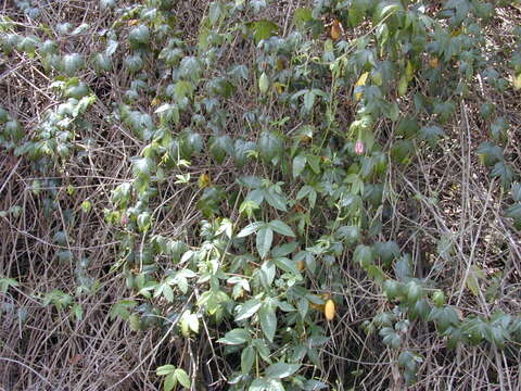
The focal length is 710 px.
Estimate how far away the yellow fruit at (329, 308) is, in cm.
217.2
